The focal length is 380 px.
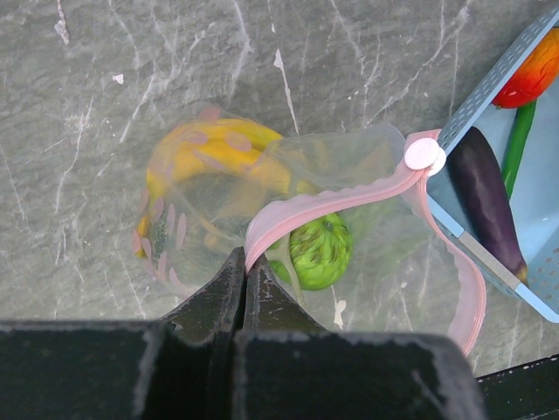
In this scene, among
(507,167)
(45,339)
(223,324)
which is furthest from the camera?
(507,167)

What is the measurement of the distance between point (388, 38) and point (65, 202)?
1.345 feet

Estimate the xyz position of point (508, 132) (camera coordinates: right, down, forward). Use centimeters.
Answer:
(27.6, -9.3, 46.2)

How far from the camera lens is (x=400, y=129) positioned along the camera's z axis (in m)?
0.448

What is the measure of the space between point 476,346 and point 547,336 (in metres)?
0.094

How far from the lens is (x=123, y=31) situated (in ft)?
1.333

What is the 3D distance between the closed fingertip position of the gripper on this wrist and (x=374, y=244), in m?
0.320

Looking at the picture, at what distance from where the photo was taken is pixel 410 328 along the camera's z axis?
450 millimetres

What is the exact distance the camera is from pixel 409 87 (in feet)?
1.475

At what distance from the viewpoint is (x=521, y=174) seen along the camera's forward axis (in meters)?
0.465

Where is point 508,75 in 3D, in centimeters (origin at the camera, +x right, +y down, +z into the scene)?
(22.9, -13.4, 38.2)

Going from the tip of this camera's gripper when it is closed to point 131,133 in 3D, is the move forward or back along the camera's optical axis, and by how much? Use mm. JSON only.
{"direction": "forward", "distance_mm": 259}

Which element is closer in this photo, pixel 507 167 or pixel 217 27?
pixel 217 27

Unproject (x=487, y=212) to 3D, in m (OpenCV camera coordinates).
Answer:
(0.227, 0.002, 0.418)

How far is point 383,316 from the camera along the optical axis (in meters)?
0.446

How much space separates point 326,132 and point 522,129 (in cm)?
23.2

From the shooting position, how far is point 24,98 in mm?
392

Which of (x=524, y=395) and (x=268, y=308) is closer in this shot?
(x=268, y=308)

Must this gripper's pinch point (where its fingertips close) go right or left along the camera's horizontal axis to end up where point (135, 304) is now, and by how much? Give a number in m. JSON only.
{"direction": "left", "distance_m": 0.147}

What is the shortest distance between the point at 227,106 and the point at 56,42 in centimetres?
19.6

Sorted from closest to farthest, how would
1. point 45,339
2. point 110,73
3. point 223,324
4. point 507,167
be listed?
point 45,339
point 223,324
point 110,73
point 507,167

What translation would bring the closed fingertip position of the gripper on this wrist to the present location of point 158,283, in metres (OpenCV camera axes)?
(-0.122, 0.062, 0.262)

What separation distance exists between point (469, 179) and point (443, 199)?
0.042 m

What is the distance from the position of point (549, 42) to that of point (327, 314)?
1.259ft

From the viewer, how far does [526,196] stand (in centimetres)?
46.5

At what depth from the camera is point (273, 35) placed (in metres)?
0.428

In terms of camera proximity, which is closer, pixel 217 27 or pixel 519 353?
pixel 217 27
